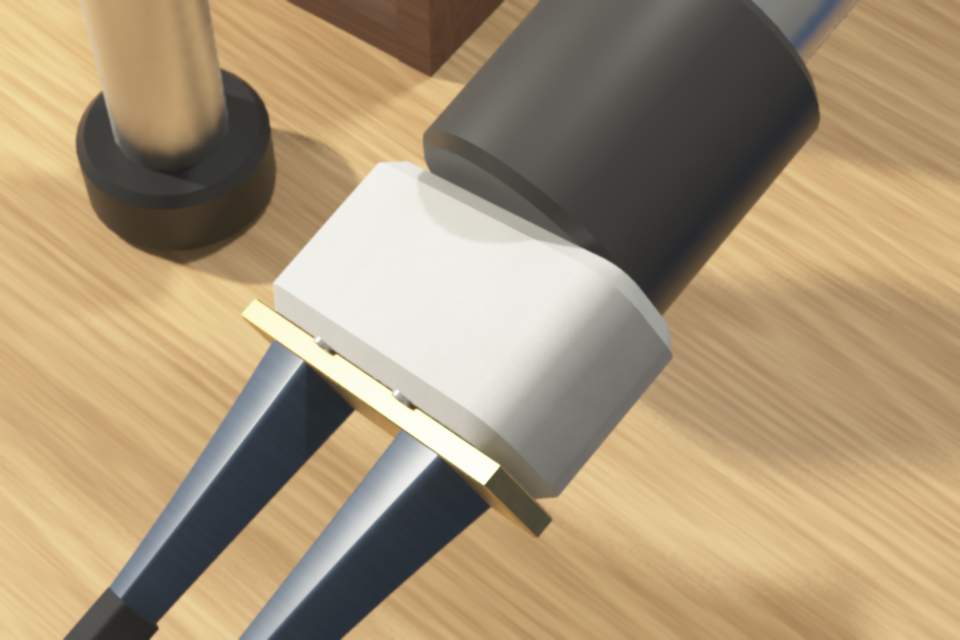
Judge whether the surface at column 714, row 2 lies more than 30 inches away from the camera. Answer yes or no.
=> No.
Straight-line distance, the surface at column 615, row 439 to the surface at column 827, row 580? Measure in inches. Reply in plain English.
=> From the surface at column 615, row 439 to the surface at column 827, row 580 it is 3.8 inches.
Where along the depth axis is the surface at column 615, row 439, counting from the camera? Measure in inches. Reply in plain English.
=> The depth at the surface at column 615, row 439 is 27.2 inches.
